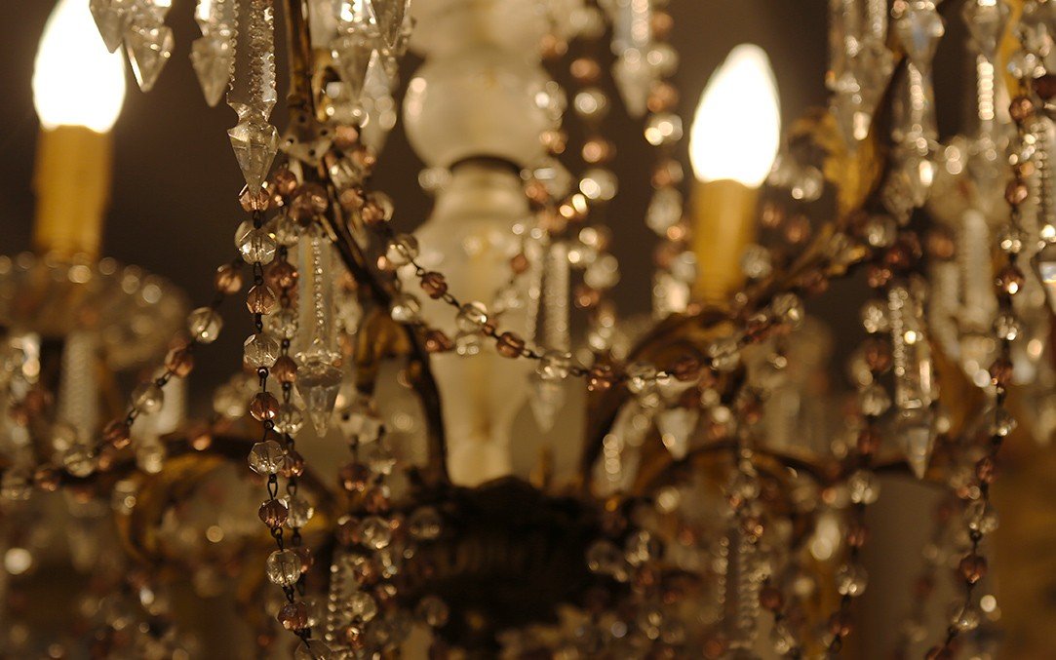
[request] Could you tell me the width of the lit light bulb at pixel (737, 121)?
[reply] 0.039 meters.
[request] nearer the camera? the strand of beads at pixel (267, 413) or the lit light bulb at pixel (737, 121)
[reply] The strand of beads.
